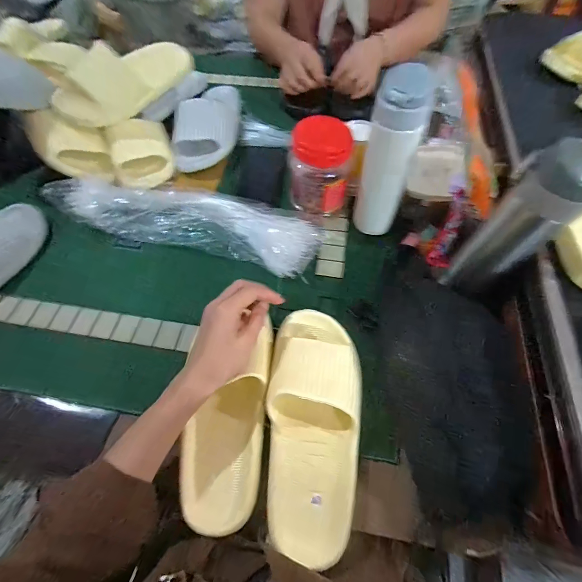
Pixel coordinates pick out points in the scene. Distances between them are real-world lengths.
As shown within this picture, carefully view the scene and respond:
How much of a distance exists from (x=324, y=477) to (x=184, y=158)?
0.55 metres

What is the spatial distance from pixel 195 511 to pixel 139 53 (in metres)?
0.73

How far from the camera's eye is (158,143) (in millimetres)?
637

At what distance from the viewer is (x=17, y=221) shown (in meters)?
0.57

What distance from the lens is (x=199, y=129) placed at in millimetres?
609

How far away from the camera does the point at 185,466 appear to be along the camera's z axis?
0.34 meters

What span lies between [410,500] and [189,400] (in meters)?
0.26

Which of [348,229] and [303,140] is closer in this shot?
[303,140]

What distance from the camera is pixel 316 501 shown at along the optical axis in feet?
1.08

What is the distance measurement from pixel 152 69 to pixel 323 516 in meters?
0.77

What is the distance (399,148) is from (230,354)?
319mm

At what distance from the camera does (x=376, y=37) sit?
0.65 metres

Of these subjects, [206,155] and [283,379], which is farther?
[206,155]

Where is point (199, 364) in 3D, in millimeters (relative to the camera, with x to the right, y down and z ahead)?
(-92, 74, 321)

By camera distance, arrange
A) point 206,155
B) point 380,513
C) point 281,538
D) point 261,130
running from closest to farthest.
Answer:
point 281,538, point 380,513, point 206,155, point 261,130

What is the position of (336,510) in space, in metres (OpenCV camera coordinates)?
(0.047, 0.223, 0.324)

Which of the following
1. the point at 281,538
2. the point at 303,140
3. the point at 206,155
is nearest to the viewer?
the point at 281,538

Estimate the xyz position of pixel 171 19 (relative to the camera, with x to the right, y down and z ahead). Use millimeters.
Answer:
(-460, -1051, 1235)

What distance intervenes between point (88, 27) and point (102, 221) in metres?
1.13

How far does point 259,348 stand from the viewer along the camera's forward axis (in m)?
0.38

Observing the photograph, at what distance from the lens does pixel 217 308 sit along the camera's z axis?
0.33m

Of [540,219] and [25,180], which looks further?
[25,180]

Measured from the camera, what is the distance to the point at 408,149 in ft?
1.30
